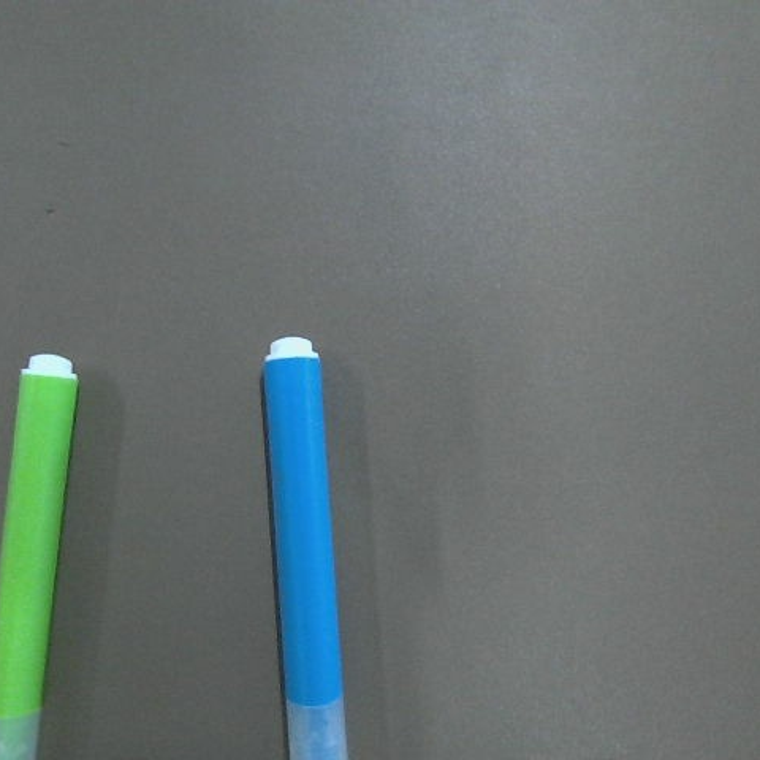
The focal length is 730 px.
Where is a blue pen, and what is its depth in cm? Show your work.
Position in the image: (306, 585)
Opposite edges: (276, 551), (331, 547)
Size in the image = sqrt((331 - 276)^2 + (551 - 547)^2) = 55 px
Actual size ≈ 1.5 cm
Depth = focal length * actual size / size in the image = 730 * 1.5 / 55 = 19.9 cm
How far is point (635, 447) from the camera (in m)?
0.21
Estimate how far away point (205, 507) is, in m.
0.21
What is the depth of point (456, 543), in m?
0.21
